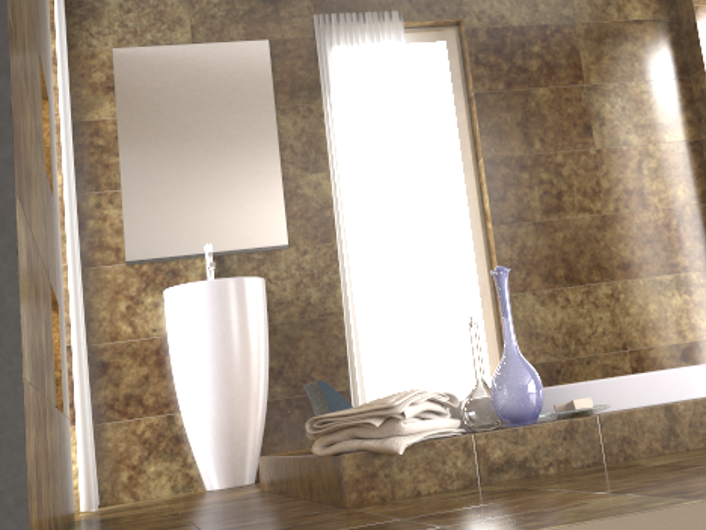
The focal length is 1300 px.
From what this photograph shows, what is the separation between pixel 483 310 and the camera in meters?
6.82

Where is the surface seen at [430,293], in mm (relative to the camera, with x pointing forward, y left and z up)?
(6628, -391, -137)

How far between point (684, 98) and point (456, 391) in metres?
3.04

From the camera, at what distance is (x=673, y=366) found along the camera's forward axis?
6.84 m

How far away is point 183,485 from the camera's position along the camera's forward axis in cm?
637

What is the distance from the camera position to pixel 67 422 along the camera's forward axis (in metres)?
4.84

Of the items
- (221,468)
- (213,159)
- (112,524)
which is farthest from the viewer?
(213,159)

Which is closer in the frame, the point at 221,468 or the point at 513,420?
the point at 513,420

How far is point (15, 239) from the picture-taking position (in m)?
2.62

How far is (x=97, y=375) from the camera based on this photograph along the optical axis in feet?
20.9

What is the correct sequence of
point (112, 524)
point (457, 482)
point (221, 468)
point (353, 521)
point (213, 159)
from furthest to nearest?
1. point (213, 159)
2. point (221, 468)
3. point (112, 524)
4. point (457, 482)
5. point (353, 521)

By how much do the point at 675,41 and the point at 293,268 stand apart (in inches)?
97.6

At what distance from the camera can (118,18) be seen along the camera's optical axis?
6.60m

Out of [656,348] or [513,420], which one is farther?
[656,348]

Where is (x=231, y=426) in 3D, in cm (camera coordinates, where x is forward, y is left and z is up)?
(605, 52, -69)

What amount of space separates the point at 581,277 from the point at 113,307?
2.33m

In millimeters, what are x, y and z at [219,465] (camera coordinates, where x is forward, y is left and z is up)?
(6070, 568, -855)

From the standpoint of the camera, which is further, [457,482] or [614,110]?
[614,110]

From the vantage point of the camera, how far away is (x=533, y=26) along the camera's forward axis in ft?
22.9

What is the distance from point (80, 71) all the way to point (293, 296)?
152cm

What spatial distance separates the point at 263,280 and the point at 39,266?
282 centimetres

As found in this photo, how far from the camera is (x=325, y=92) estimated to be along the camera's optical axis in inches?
263

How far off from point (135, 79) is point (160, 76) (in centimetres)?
12
